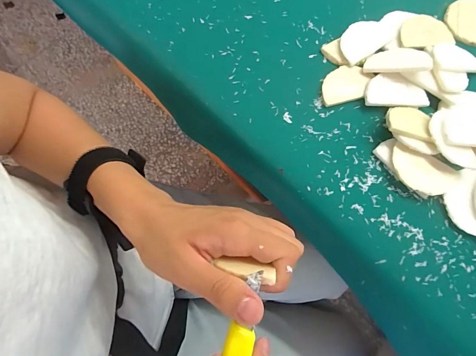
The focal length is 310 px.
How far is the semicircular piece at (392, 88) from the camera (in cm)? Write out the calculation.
Endpoints: (364, 95), (428, 97)
Physical span ≈ 7.3 cm
Apparent span = √((428 - 364)² + (97 - 95)²) = 64 px
Distance from the camera = focal length · physical span / apparent span = 310 · 7.3 / 64 = 35.4 cm
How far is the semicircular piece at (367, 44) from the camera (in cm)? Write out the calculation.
Endpoints: (343, 56), (389, 28)
Physical span ≈ 6.5 cm
Apparent span = √((389 - 343)² + (56 - 28)²) = 54 px
Distance from the camera = focal length · physical span / apparent span = 310 · 6.5 / 54 = 37.3 cm
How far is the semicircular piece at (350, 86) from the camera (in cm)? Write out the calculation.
Endpoints: (321, 89), (373, 76)
Physical span ≈ 6.3 cm
Apparent span = √((373 - 321)² + (89 - 76)²) = 54 px
Distance from the camera = focal length · physical span / apparent span = 310 · 6.3 / 54 = 36.2 cm
